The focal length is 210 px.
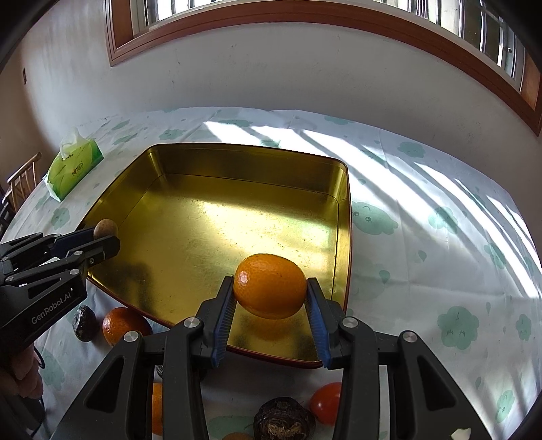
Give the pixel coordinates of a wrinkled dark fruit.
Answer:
(283, 420)

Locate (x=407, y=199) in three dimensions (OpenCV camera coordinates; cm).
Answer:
(17.7, -4.0, 22.5)

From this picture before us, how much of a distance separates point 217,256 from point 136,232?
0.337ft

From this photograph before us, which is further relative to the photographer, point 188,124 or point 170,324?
point 188,124

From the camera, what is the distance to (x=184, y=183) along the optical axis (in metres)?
0.242

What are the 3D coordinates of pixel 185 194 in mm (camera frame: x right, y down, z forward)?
(-100, -42, 230)

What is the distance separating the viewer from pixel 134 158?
0.299 metres

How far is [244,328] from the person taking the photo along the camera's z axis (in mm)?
139

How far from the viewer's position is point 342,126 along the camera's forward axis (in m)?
0.338

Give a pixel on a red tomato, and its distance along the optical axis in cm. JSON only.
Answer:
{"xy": [326, 402], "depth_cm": 8.7}

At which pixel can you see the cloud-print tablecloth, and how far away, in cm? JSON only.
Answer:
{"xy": [440, 257], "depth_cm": 17.0}

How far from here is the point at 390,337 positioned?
0.220 feet

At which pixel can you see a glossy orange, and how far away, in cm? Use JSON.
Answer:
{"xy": [270, 286], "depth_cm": 9.6}

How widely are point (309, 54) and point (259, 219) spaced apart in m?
0.453

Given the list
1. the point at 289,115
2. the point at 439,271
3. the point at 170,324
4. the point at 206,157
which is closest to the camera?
the point at 170,324

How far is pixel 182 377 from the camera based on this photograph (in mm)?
46

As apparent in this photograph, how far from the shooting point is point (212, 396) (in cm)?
10.6

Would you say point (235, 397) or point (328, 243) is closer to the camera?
point (235, 397)

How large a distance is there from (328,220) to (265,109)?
45.7 cm

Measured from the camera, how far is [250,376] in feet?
0.384

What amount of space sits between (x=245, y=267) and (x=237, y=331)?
0.212 ft
